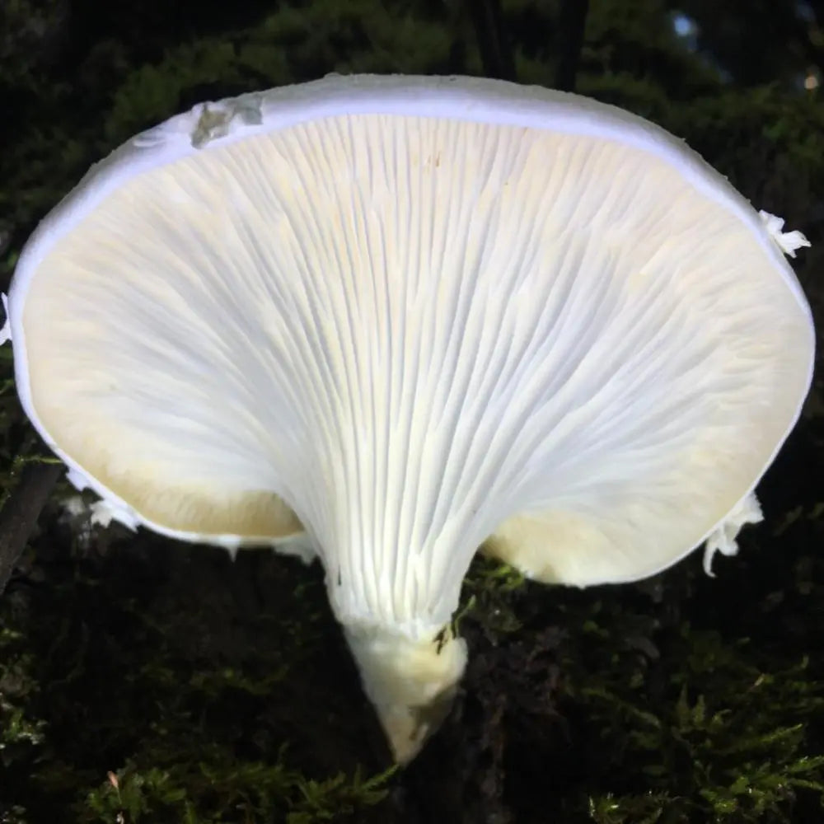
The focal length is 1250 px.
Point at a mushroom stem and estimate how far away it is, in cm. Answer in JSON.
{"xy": [408, 681], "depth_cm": 15.7}
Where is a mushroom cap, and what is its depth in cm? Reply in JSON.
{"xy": [413, 335], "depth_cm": 13.3}
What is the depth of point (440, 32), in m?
0.195
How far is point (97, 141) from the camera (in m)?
0.186
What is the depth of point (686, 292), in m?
0.132
